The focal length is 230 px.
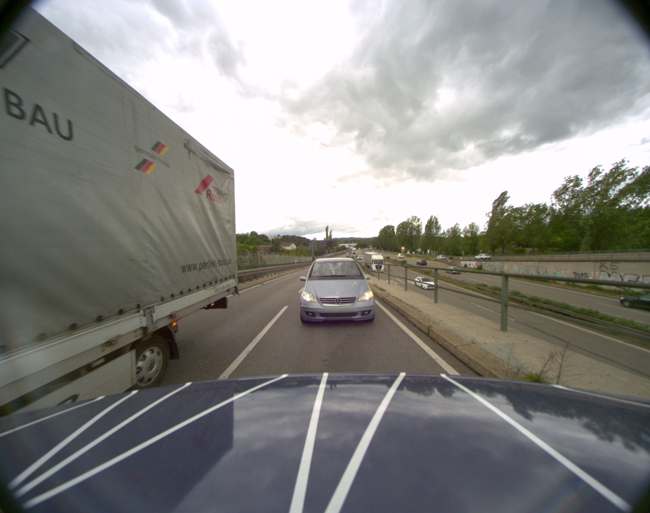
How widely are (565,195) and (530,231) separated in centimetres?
847

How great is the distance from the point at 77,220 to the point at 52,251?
0.30 metres

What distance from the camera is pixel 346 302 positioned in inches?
198

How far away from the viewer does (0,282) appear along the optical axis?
129 cm

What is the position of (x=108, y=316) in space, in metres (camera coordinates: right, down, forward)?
(-1.87, 0.50, 1.97)

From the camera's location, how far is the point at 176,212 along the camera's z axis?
2.88 meters

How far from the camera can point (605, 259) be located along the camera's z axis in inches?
1121

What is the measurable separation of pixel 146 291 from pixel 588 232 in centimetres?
6104

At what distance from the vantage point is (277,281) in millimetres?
17229

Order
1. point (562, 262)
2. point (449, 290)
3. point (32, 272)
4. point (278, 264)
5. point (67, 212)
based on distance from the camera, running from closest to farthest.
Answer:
point (32, 272)
point (67, 212)
point (278, 264)
point (449, 290)
point (562, 262)

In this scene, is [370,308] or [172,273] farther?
[370,308]

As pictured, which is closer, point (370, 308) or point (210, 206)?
point (210, 206)

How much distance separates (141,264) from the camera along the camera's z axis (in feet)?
7.62

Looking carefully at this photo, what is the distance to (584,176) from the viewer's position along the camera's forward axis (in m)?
44.4

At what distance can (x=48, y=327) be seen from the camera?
5.05 ft

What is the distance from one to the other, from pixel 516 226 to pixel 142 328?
61.9 m

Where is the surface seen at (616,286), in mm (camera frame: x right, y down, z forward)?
(34823, 3276, 27396)

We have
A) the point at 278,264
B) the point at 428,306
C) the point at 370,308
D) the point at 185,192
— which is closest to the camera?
the point at 185,192

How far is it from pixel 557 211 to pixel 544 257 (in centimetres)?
1146

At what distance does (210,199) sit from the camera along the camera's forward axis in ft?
12.1

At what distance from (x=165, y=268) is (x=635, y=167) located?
6516cm

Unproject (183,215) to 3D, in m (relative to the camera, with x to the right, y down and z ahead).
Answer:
(-1.91, -0.59, 3.06)

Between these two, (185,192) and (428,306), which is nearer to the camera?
(185,192)
